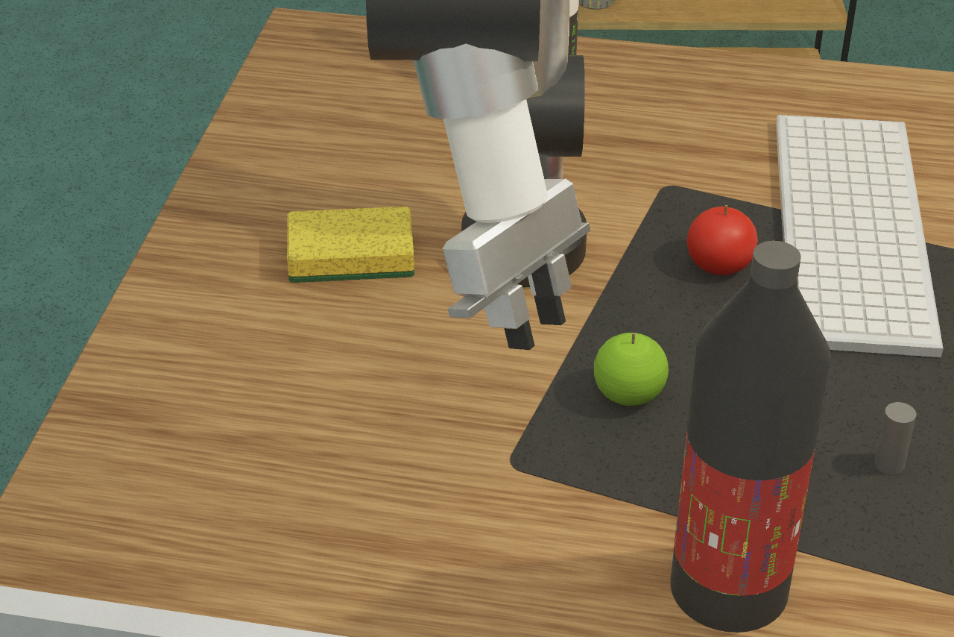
(1) From the camera, how far is the cylinder at pixel (895,438) in centimeters? Round it.
Solution: about 134 cm
(2) The bottle at pixel (749,448) vs the keyboard at pixel (858,233), which is nearer the lens?
Solution: the bottle
(3) What depth would a depth sensor at the camera report for the spot at (672,572) in centimeters? Round it.
Solution: about 126 cm
(4) For the log: distance between the sponge at pixel (349,245) and the keyboard at pixel (858,233) in centimeters? Round it.
Solution: about 47 cm
